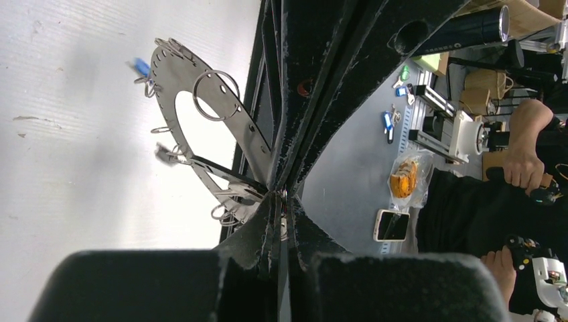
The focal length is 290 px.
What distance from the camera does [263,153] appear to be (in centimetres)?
14.5

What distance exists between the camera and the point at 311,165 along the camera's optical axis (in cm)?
11.8

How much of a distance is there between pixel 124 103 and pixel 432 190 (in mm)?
1042

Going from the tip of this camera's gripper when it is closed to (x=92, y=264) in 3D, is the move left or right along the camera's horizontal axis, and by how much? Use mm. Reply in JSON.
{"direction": "left", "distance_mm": 21}

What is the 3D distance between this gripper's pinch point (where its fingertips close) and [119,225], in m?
0.272

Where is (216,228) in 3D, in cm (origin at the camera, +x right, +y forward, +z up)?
(-10.3, 42.0, -9.3)

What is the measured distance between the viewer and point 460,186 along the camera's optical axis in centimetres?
104.3

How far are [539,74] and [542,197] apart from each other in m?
2.834

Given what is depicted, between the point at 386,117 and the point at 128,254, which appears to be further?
the point at 386,117

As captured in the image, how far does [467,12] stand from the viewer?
637 mm

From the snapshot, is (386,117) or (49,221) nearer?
(49,221)

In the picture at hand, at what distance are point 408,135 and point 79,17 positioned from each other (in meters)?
0.741

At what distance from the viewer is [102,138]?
1.026ft

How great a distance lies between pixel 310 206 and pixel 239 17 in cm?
33.9

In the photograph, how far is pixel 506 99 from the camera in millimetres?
3384

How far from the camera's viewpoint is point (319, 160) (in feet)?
1.831

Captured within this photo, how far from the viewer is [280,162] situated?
118mm

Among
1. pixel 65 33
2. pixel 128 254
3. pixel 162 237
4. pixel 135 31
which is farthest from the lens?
pixel 162 237

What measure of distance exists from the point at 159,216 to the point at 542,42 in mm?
3884

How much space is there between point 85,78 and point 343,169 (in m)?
0.465

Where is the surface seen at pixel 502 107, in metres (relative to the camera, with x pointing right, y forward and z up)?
(2.544, 3.409, 0.664)

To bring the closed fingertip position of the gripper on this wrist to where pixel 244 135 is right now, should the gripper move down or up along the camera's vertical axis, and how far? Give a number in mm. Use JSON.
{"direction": "up", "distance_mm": 32}

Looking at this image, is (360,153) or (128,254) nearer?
(128,254)

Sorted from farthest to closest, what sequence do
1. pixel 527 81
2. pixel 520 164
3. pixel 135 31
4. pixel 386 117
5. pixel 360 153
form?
pixel 527 81 > pixel 520 164 > pixel 386 117 > pixel 360 153 > pixel 135 31

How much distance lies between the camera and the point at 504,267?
0.723 m

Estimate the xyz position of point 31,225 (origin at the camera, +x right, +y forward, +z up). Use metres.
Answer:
(-0.250, 0.281, -0.060)

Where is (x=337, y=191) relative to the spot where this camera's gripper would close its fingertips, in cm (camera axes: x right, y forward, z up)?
(10.6, 45.8, -3.9)
